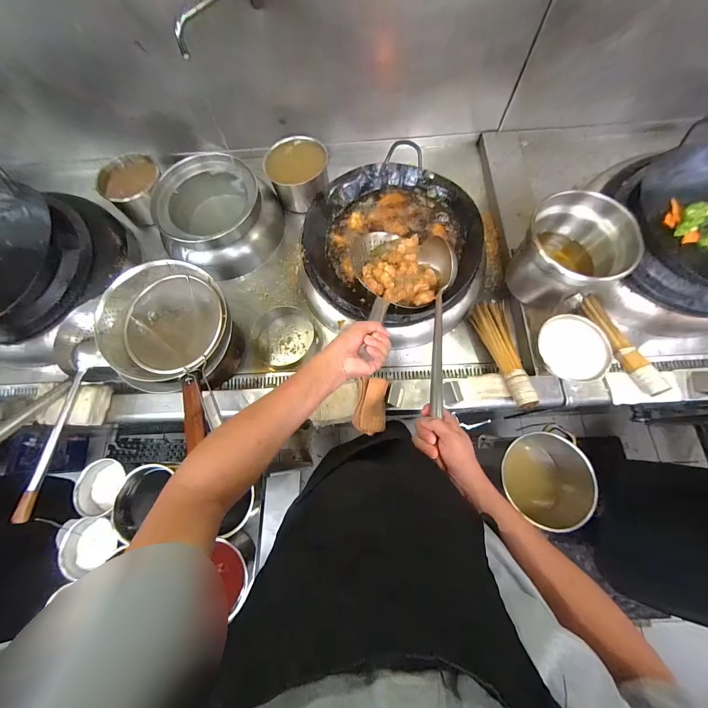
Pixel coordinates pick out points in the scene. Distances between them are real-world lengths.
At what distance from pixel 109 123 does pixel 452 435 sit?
141.3 centimetres

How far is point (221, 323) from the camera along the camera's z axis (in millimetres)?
710

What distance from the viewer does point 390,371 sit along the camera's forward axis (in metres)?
0.847

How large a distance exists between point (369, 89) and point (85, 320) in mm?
1112

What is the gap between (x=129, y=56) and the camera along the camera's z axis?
3.026ft

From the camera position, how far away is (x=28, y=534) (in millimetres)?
921

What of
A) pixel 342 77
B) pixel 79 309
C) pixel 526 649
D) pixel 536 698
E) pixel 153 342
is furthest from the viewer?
pixel 342 77

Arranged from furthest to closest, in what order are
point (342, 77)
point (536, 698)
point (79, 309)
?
point (342, 77) > point (79, 309) > point (536, 698)

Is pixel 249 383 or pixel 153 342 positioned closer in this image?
pixel 153 342

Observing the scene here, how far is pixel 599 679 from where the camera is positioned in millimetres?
201

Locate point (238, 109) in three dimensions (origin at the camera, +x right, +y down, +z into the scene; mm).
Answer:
(-353, -747, 920)

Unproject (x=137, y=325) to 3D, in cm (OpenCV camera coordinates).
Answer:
(-52.3, -6.9, 73.0)

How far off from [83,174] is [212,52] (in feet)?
2.158

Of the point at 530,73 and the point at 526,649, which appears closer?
the point at 526,649

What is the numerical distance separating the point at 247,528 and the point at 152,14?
1220mm

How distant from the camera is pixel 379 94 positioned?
989 millimetres

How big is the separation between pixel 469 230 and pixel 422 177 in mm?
203

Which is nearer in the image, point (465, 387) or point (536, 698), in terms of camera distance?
point (536, 698)

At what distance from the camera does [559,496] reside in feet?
3.053

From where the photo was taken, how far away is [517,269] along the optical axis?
78.2 centimetres

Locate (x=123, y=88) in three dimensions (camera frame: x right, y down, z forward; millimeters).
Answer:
(-736, -850, 963)

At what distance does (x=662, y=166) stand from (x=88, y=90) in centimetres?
161.6

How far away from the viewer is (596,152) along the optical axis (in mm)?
1030
